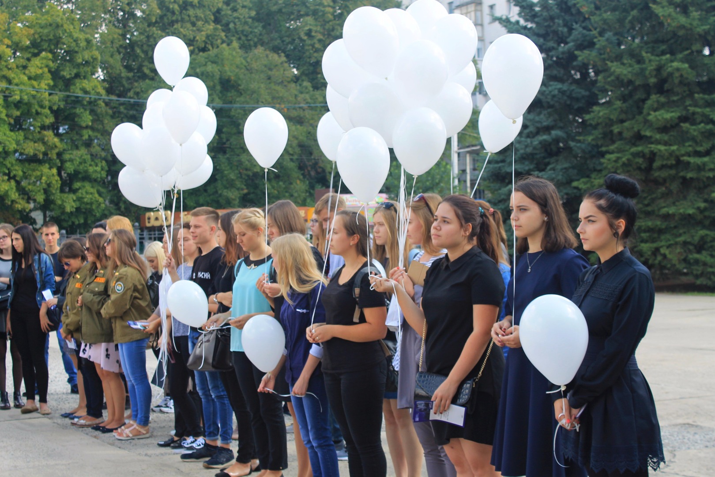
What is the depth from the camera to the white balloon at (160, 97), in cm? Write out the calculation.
Opposite edges: (147, 100), (171, 93)
Real size across the view ≈ 24.2 cm
Size in pixels = sqrt((171 - 147)^2 + (100 - 93)^2) = 25 px
Focal length ≈ 680 px
Depth = focal length * real size / size in pixels = 680 * 24.2 / 25 = 658.2 cm
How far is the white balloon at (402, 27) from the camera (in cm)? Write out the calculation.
Opposite edges: (390, 8), (406, 45)
Real size across the view ≈ 26.7 cm
Size in pixels = sqrt((406 - 390)^2 + (45 - 8)^2) = 40 px
Depth = focal length * real size / size in pixels = 680 * 26.7 / 40 = 453.9 cm
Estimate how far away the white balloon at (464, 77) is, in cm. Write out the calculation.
Opposite edges: (473, 62), (460, 84)
Real size across the view ≈ 19.0 cm
Size in pixels = sqrt((473 - 460)^2 + (84 - 62)^2) = 26 px
Depth = focal length * real size / size in pixels = 680 * 19.0 / 26 = 496.9 cm
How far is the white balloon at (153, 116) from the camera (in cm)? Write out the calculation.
Opposite edges: (163, 101), (143, 129)
Real size across the view ≈ 29.5 cm
Size in pixels = sqrt((163 - 143)^2 + (129 - 101)^2) = 34 px
Depth = focal length * real size / size in pixels = 680 * 29.5 / 34 = 590.0 cm
